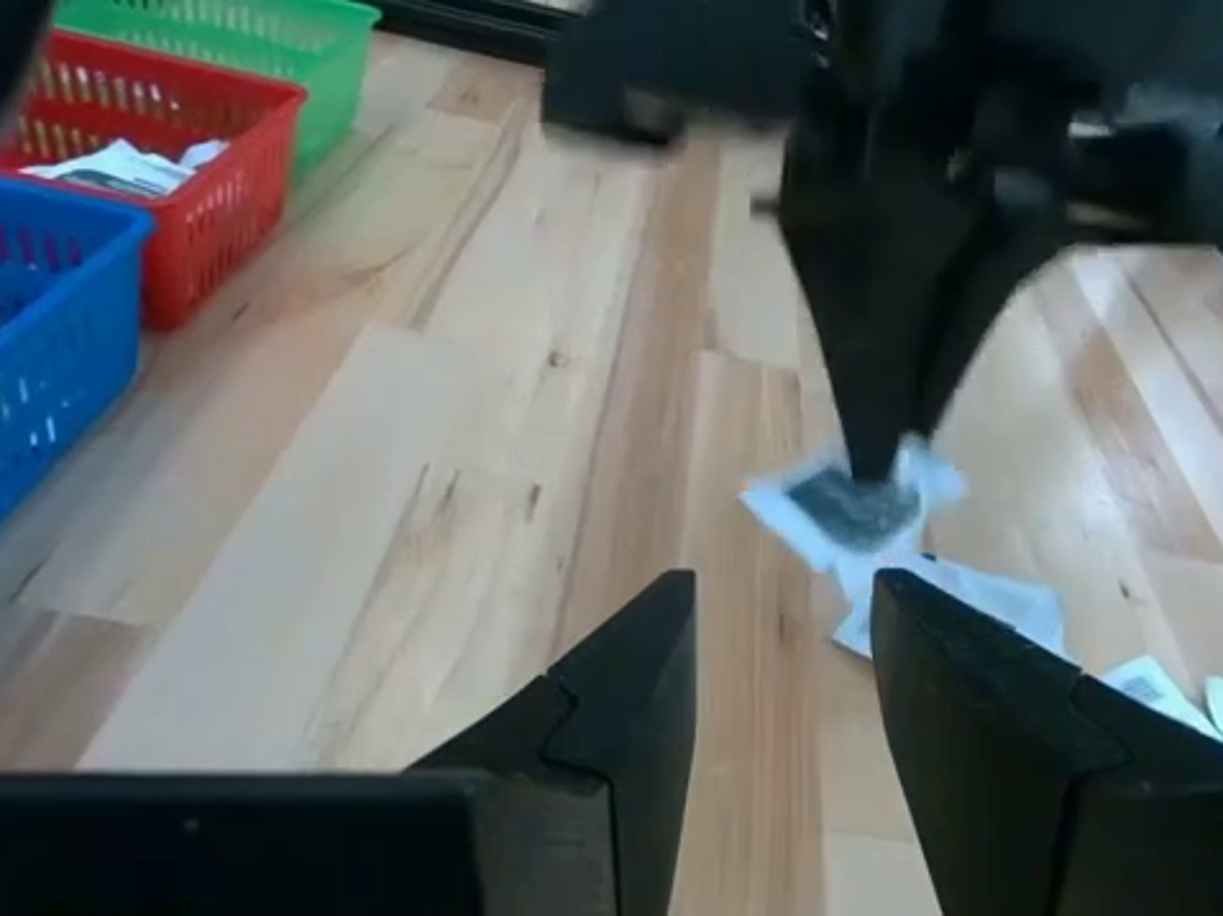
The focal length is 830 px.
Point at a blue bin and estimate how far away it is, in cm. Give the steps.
Location: (24, 257)
Edges: (20, 182), (20, 502)
Size in pixels = 502 - 182 = 320 px
Actual size ≈ 9.5 cm
Depth = focal length · actual size / size in pixels = 830 · 9.5 / 320 = 24.6 cm
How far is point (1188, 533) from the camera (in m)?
0.337
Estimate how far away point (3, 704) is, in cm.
19.1
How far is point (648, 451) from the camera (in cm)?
30.3
